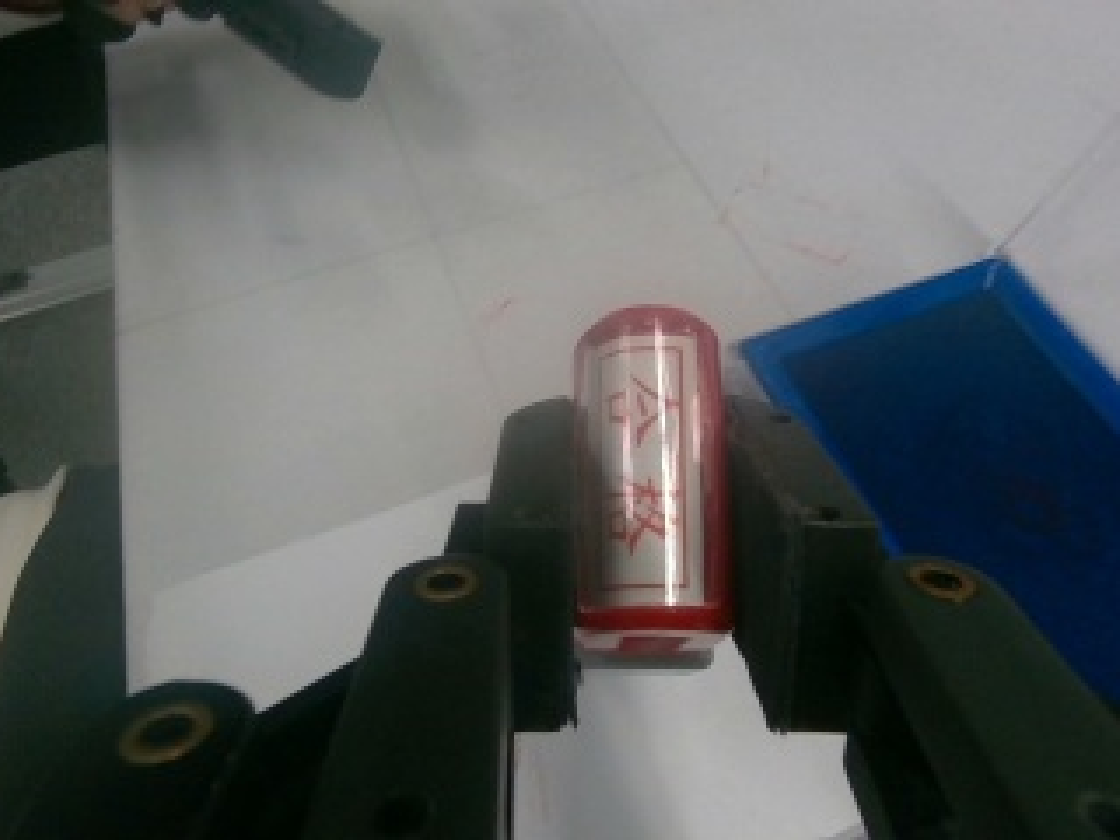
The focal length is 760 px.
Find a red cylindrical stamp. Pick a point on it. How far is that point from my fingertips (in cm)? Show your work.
Where the fingertips would meet: pixel (639, 477), depth ≈ 11.2 cm
Red cylindrical stamp: pixel (649, 428), depth ≈ 9.6 cm
Ahead = object depth - fingertip depth = 9.6 - 11.2 = -1.6 cm
Right of the fingertips ≈ 0.0 cm
Down from the fingertips ≈ -0.7 cm
Total distance = √(ahead² + right² + down²) = √((-1.6)² + 0.0² + (-0.7)²) = 1.7 cm
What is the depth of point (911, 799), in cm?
6.5
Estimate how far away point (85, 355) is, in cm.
108.4
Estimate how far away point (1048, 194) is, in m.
0.25
